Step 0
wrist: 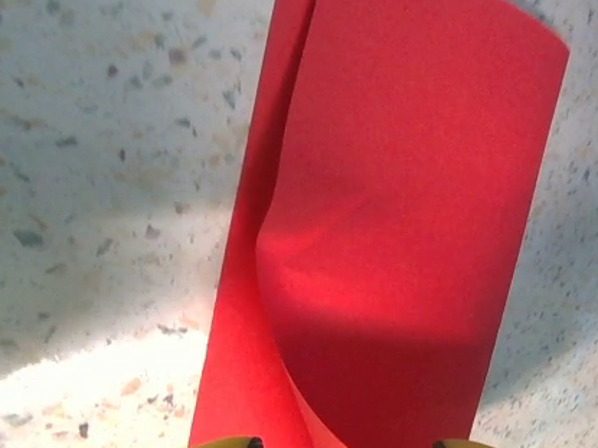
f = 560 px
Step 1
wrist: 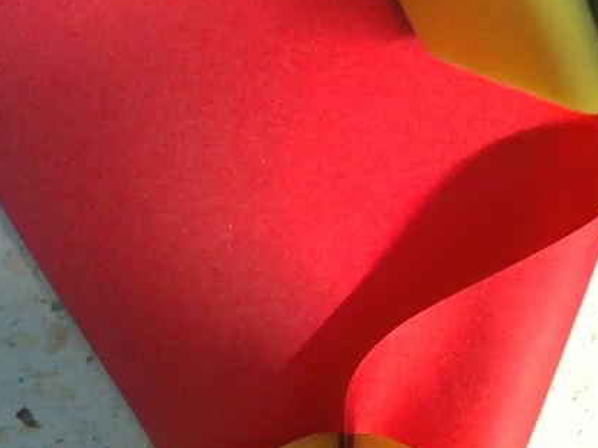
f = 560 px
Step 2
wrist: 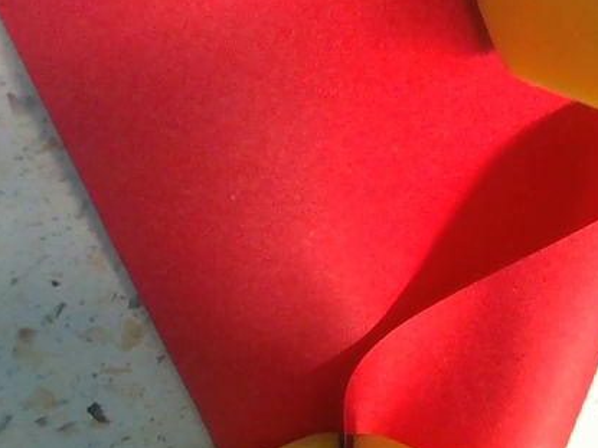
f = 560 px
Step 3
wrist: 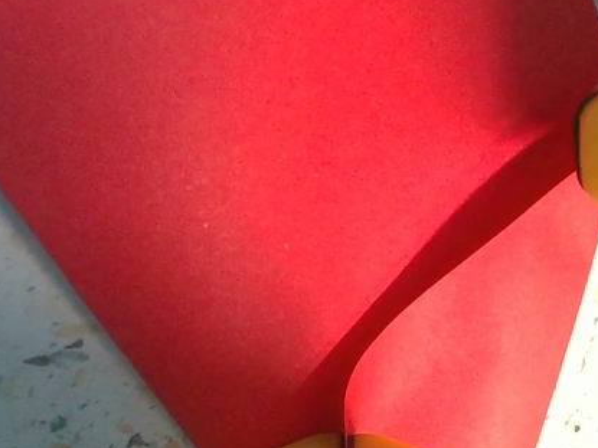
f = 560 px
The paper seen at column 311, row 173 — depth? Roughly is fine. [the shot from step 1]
The paper seen at column 311, row 173 sits about 89 mm away.
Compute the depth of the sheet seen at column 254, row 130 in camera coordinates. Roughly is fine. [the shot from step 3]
The camera is 77 mm from the sheet seen at column 254, row 130.
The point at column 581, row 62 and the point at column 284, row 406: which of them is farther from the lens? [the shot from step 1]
The more distant is the point at column 284, row 406.
